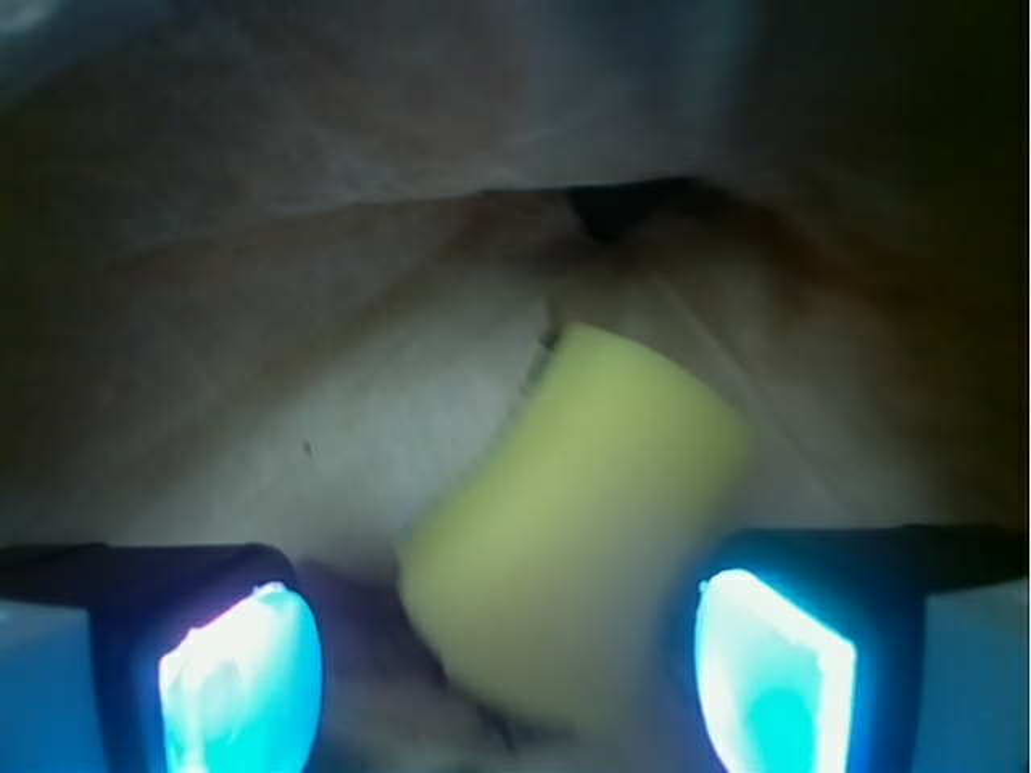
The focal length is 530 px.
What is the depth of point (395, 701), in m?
0.103
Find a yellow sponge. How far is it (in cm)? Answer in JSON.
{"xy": [538, 575], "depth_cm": 7.4}
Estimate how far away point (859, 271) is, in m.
0.102
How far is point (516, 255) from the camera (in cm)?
11.4
